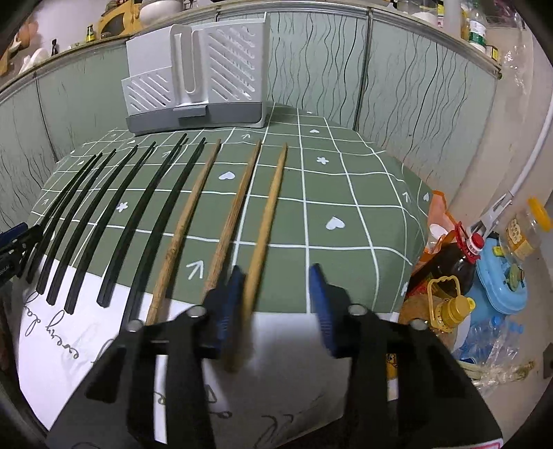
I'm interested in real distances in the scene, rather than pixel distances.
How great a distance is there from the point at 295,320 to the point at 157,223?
0.125m

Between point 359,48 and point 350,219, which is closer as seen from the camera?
point 350,219

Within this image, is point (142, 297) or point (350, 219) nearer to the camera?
point (142, 297)

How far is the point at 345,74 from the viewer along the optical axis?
17.95 inches

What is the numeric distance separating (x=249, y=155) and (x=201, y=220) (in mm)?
106

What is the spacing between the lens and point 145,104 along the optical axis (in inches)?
10.10

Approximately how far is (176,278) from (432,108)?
26.78 inches

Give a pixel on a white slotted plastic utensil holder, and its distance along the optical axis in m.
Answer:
(207, 83), 0.244 m

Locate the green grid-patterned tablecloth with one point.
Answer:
(345, 193)

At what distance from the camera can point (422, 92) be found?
0.392m

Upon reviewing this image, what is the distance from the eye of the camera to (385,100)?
0.454 m

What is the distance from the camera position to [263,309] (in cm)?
11.2

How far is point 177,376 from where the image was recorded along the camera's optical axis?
0.150ft

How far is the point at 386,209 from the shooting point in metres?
0.174

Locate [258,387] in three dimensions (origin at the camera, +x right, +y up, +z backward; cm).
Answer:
(-0.8, -8.1, -8.0)

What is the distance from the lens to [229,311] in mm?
83

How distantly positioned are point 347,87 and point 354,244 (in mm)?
530

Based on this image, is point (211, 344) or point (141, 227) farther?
point (141, 227)

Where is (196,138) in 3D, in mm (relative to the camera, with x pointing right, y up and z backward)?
(-108, 114, -265)
